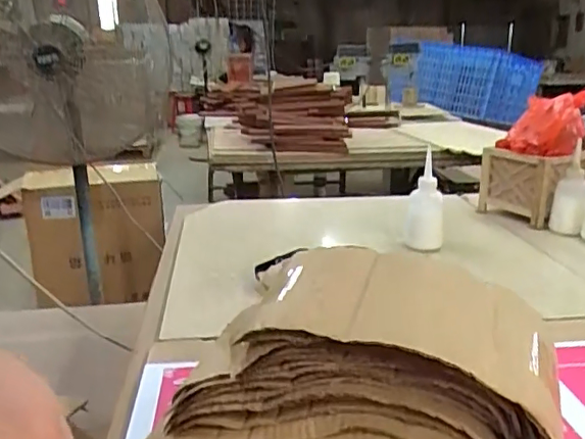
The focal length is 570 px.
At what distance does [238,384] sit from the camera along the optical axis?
1.358 ft

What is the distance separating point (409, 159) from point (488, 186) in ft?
2.69

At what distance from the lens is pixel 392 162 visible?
1.84 meters

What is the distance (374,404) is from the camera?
391mm

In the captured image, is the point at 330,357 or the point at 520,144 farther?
the point at 520,144

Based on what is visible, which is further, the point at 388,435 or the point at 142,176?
the point at 142,176

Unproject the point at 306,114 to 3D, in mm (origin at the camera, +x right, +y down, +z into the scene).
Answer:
(46, -335, 1815)

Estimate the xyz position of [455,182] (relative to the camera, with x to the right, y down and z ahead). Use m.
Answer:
(0.575, -0.131, 1.983)

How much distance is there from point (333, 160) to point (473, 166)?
458 mm

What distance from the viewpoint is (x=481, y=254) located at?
0.93m

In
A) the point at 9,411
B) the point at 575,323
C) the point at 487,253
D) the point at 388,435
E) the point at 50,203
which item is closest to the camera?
the point at 9,411

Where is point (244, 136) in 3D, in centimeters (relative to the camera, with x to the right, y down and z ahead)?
(-16.3, -28.4, 193.5)

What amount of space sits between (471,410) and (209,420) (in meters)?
0.19

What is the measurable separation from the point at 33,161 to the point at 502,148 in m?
1.41

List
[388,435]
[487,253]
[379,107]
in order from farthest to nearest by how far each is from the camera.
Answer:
[379,107] > [487,253] > [388,435]

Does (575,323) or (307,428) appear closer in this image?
(307,428)

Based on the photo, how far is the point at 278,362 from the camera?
0.41 metres

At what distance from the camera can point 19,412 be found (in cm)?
13.8

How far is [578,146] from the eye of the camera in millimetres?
969

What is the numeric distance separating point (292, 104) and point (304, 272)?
139.5 centimetres

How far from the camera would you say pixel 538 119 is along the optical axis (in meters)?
1.03

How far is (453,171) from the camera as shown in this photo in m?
1.86

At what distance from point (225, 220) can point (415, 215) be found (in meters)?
0.41
